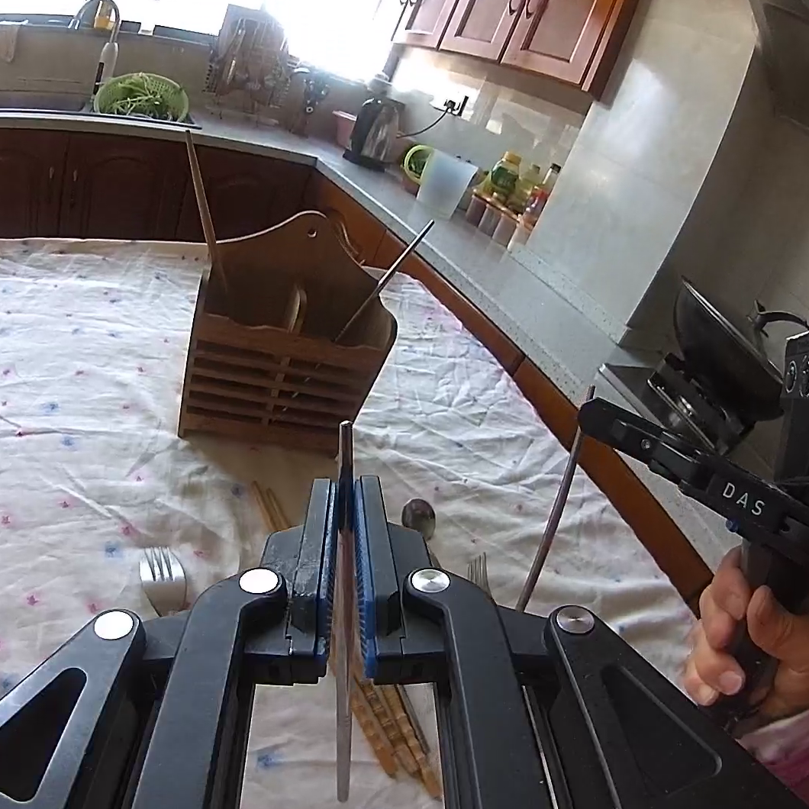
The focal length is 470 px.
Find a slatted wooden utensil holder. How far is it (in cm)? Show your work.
Pixel: (267, 375)
Endpoints: (278, 443), (309, 211)
Size in the image = sqrt((309 - 278)^2 + (443 - 211)^2) = 234 px
Actual size: about 19.0 cm
Distance from the camera = focal length * actual size / size in the image = 470 * 19.0 / 234 = 38.2 cm
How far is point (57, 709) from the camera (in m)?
0.048
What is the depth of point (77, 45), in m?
1.151
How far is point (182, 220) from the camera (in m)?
1.258
